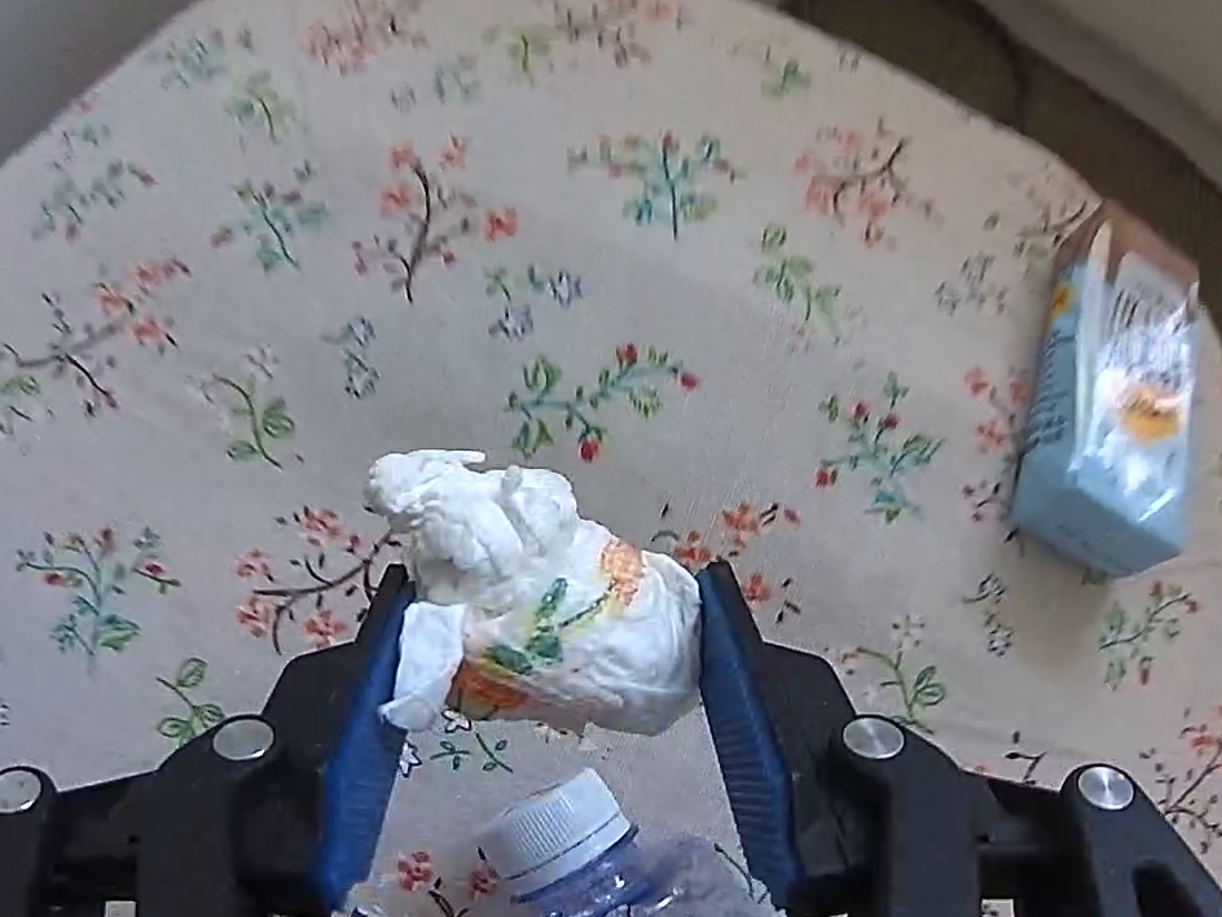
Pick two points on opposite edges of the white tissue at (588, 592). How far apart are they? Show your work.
True size ~ 4.0 cm
Edges: (417, 589), (697, 595)
Size in pixels = sqrt((697 - 417)**2 + (595 - 589)**2) = 280 px
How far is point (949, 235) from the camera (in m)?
0.253
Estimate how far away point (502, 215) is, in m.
0.245
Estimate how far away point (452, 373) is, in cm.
22.6
